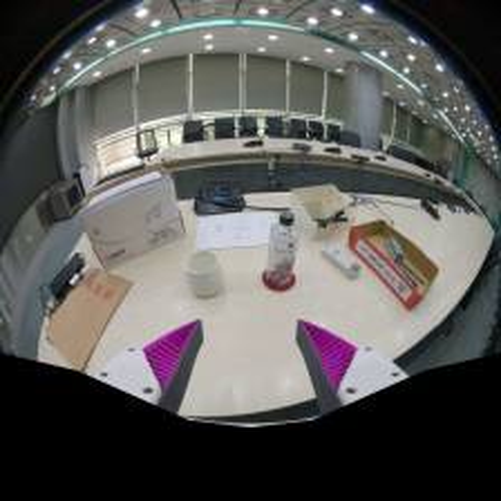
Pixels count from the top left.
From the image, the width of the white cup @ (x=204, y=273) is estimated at 3.3 inches.
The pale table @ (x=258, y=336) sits 15.5 inches from the camera.
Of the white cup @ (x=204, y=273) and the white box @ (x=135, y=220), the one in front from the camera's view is the white cup.
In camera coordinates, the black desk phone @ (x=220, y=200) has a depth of 30.4 inches.
